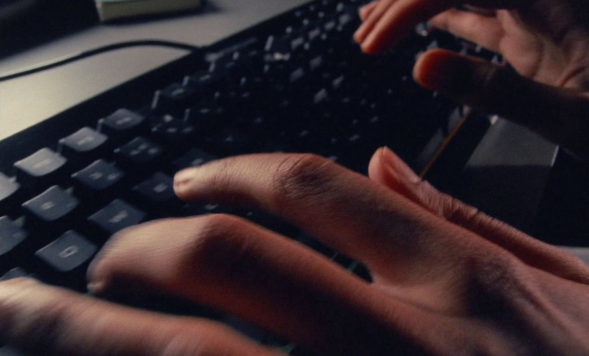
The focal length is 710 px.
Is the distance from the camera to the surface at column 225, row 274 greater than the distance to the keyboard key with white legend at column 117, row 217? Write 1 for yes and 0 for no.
0

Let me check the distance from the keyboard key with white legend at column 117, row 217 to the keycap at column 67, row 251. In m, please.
0.015

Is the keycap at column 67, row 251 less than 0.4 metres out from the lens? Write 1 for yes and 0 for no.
1

